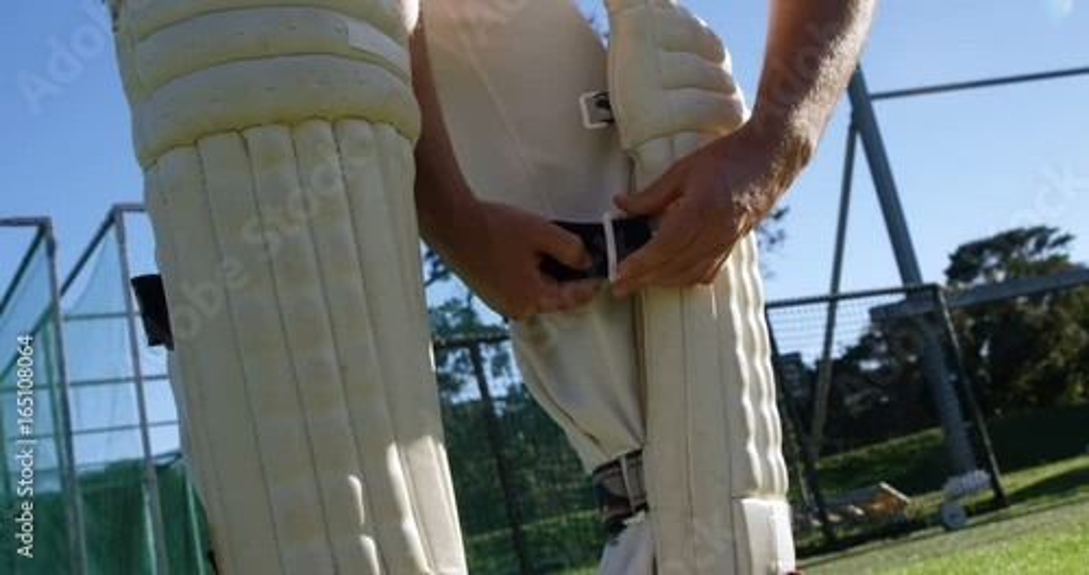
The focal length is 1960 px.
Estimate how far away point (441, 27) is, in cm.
152.3
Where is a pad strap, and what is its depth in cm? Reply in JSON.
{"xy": [602, 247], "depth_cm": 138.4}
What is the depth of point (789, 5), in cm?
142.5
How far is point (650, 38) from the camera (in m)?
1.421
